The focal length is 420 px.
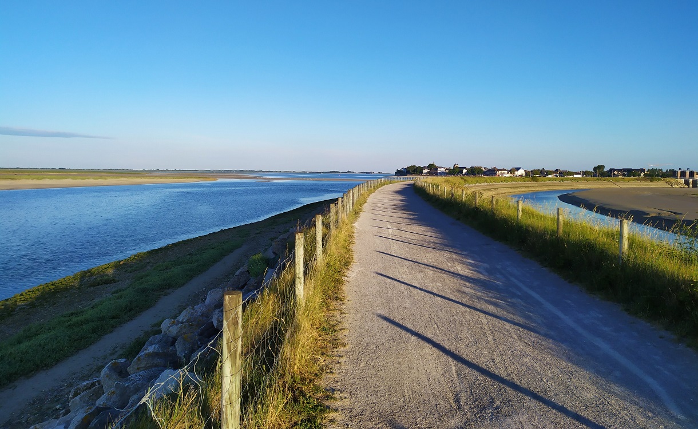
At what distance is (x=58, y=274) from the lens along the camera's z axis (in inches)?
672

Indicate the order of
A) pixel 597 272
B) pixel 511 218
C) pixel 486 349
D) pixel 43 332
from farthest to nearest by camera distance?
pixel 511 218
pixel 43 332
pixel 597 272
pixel 486 349

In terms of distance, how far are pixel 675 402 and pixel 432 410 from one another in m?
2.32

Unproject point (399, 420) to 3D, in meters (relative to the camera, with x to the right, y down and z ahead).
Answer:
(0.45, 1.85, 3.78)

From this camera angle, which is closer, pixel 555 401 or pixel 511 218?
pixel 555 401

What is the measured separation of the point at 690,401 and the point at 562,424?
4.70ft

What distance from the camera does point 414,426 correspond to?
3.68m

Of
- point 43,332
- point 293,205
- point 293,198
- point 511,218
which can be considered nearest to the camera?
point 43,332

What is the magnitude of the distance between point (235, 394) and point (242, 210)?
41646 mm

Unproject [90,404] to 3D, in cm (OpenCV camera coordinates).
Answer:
(-381, 280, 619)

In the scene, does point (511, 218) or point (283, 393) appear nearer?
point (283, 393)

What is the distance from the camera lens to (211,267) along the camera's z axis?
16.0 metres

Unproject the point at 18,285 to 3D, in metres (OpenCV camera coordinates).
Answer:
(-12.33, 2.63, 15.66)

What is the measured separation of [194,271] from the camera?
1539 cm

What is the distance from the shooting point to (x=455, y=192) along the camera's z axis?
29.5 metres

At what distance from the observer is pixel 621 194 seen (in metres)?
52.1

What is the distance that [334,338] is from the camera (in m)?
5.65

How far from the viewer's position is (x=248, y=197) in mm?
63625

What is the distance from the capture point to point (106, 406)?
5336 millimetres

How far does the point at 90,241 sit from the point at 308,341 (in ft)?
80.7

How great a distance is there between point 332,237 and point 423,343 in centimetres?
562

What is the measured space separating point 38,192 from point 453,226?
7742 centimetres
